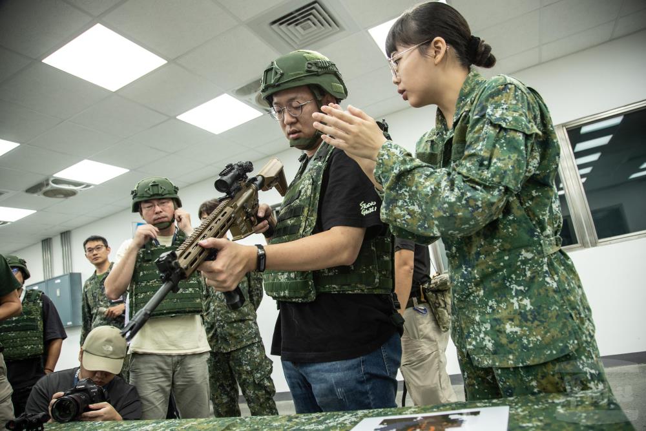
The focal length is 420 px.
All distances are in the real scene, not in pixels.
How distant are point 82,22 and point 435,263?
422cm

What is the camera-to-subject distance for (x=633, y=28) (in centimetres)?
436

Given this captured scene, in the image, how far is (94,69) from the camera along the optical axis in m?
3.85

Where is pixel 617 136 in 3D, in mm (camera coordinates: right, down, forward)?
(3201, -855, 4582)

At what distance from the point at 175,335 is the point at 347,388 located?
1.56 meters

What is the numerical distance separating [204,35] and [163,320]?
2487 millimetres

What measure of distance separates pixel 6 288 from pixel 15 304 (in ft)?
0.34

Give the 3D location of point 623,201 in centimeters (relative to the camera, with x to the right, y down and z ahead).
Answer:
(314, -15, 442)

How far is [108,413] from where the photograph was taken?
5.69 feet

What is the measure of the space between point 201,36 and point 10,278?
2.37 metres

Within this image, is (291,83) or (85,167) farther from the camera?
(85,167)

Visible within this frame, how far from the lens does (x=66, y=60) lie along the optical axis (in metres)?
3.67

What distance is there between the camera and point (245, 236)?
5.05 feet

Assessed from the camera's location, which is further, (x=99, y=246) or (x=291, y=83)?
(x=99, y=246)

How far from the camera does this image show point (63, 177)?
6.11 meters

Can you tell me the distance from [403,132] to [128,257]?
4.08 m

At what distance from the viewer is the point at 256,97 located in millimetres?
4762

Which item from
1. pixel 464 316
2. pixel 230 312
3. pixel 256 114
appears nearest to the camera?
pixel 464 316

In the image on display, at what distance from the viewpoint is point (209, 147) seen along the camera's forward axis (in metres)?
5.89

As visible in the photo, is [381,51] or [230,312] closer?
[230,312]

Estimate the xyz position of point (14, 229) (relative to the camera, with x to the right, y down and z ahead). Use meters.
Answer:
(-5.87, 0.26, 8.04)

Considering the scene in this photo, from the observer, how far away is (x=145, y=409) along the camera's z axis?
2205 millimetres

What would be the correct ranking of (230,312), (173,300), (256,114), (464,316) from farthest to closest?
1. (256,114)
2. (230,312)
3. (173,300)
4. (464,316)
